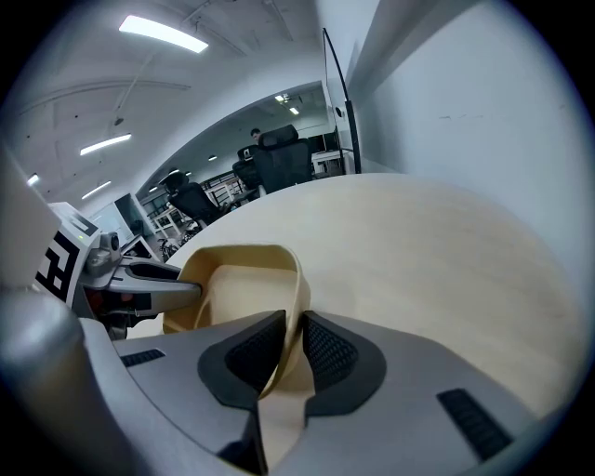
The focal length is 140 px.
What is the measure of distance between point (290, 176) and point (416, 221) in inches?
42.36

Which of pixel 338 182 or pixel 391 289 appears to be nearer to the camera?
pixel 391 289

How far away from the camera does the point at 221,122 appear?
2.377 m

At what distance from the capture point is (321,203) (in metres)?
0.427

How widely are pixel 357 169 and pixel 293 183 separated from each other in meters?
0.552

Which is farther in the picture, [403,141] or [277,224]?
[403,141]

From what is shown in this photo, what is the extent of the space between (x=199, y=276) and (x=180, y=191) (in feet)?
4.203

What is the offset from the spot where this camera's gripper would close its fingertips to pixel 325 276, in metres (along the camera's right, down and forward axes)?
(0.053, 0.007, 0.104)

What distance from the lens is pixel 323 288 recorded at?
19.5 cm

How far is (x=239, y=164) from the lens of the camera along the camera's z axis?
147.3 centimetres

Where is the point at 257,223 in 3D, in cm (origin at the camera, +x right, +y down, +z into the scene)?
(-12.1, -4.6, 42.4)

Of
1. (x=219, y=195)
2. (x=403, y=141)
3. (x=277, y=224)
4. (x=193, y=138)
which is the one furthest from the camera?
(x=219, y=195)

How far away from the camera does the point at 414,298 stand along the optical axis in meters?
0.139

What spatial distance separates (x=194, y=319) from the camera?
0.151 meters

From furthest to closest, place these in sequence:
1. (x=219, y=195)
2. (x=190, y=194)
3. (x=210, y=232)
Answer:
(x=219, y=195), (x=190, y=194), (x=210, y=232)

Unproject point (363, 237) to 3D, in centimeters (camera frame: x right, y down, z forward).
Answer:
(13.0, -0.2, 25.5)

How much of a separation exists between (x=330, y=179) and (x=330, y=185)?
0.280 feet

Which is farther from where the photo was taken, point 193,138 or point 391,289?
point 193,138

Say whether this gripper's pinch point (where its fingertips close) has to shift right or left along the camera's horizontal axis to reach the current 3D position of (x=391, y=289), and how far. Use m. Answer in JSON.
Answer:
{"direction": "right", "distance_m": 0.136}

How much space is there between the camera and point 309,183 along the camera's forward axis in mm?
628

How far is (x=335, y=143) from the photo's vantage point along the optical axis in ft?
11.646

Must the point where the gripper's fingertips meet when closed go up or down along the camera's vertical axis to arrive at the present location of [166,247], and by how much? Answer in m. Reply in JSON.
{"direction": "down", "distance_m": 0.097}

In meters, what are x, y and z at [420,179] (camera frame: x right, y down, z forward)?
(0.461, -0.217, 0.392)

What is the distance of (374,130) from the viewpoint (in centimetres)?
106.0

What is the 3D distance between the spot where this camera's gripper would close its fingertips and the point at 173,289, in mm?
164

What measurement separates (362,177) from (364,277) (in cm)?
50.6

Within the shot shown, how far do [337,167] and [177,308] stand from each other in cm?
418.4
